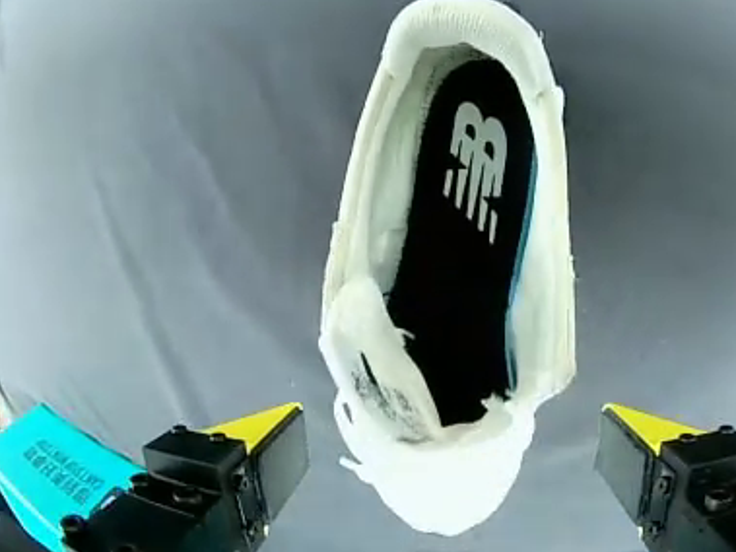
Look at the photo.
[request] Camera-to-point (x=278, y=2) range? Use centimetres. A rough figure will do.
[reply] 21 centimetres
[request] how far apart the black insole at (x=470, y=247) and point (x=220, y=459)
Use centimetres. A rough figure will do.
[reply] 14 centimetres
[request] nearer the camera? the black insole at (x=470, y=247) or point (x=181, y=158)
[reply] the black insole at (x=470, y=247)
[request] Estimate the distance from the camera to point (x=156, y=263). Use centimetres. A rough figure will do.
[reply] 28 centimetres
[request] What's the as-the-crow-flies distance from point (x=591, y=457) to point (x=156, y=263)? Use centimetres. A rough figure will do.
[reply] 34 centimetres
[request] For this image, determine the depth of point (x=220, y=459). Use centimetres. A rough figure will do.
[reply] 7 centimetres
